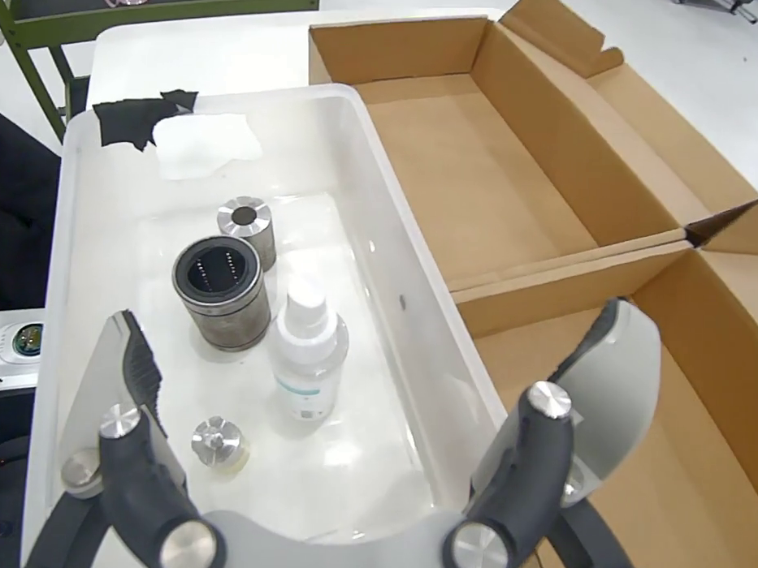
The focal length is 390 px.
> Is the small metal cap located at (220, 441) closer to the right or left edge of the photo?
left
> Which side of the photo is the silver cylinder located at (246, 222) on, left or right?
left
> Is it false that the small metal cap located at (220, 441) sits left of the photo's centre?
no
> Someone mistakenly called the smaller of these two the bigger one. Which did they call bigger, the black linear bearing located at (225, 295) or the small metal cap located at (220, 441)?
the small metal cap
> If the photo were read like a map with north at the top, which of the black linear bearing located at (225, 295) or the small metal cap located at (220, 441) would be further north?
the black linear bearing
